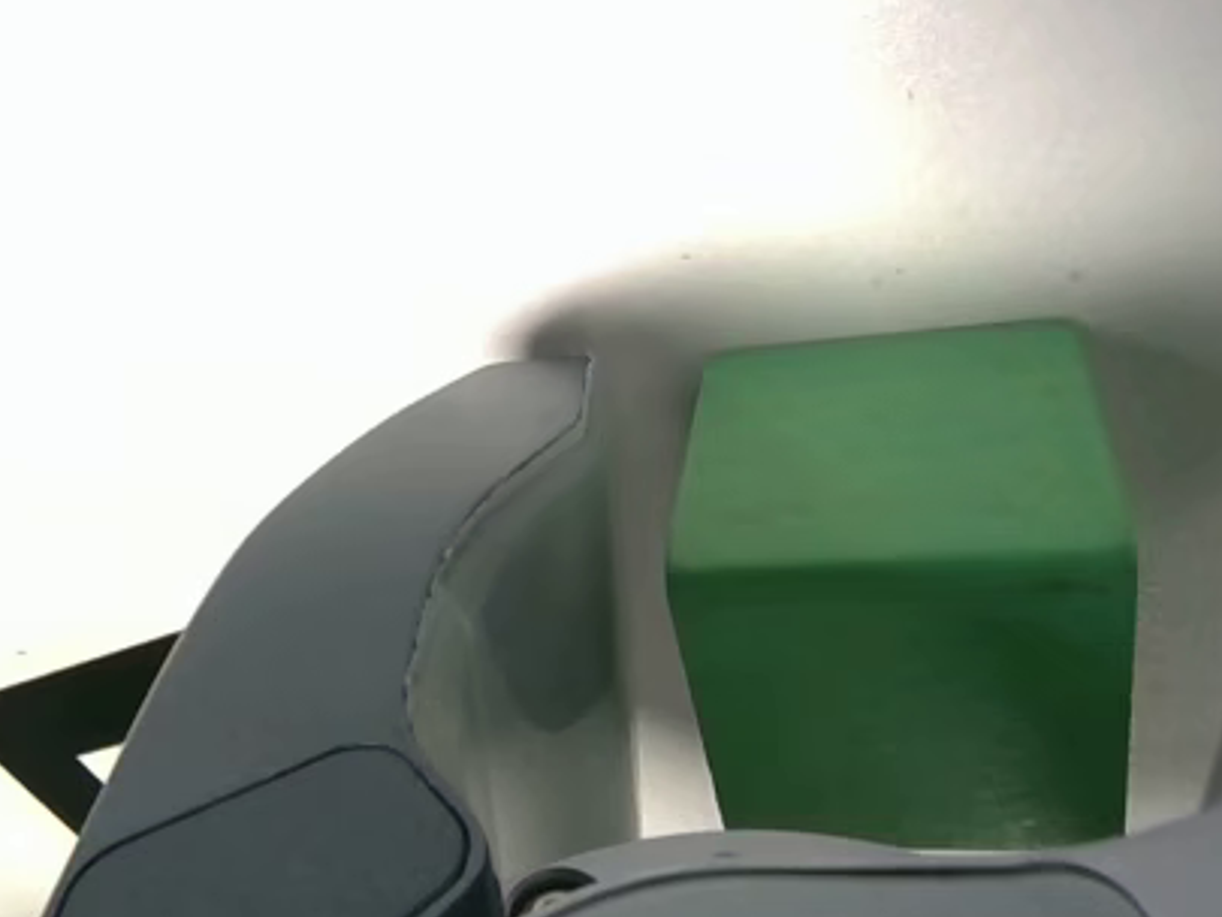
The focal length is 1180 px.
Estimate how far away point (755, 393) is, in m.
0.125
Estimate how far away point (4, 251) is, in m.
0.147
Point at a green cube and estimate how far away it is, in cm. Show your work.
Location: (903, 550)
Edge pixels: (674, 616), (1137, 575)
Size in the image = √((1137 - 674)² + (616 - 575)²) = 465 px
Actual size ≈ 3.9 cm
Distance = focal length · actual size / size in the image = 1180 · 3.9 / 465 = 9.9 cm
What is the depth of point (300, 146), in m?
0.131
